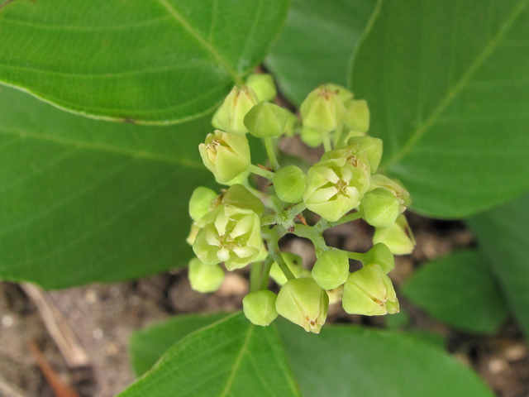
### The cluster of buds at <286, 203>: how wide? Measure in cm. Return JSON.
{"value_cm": 4}

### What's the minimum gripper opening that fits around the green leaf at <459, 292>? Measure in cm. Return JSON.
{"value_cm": 2}

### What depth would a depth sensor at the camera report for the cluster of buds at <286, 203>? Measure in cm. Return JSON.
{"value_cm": 11}

